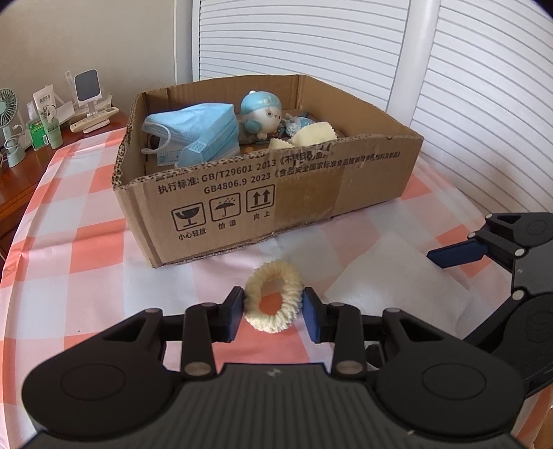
Work out how far pixel (144,152) is from the camera's viewpoint. (Unit: inches)
approx. 8.3 inches
For this image, determine the depth of the round blue-capped plush toy @ (261,114). (Unit: inches)
approx. 9.8 inches
camera to the checked tablecloth @ (69,241) distance pls
(Unit: inches)
approx. 7.3 inches
Give me the depth of pixel (77,290). (Unit: inches)
approx. 6.2 inches
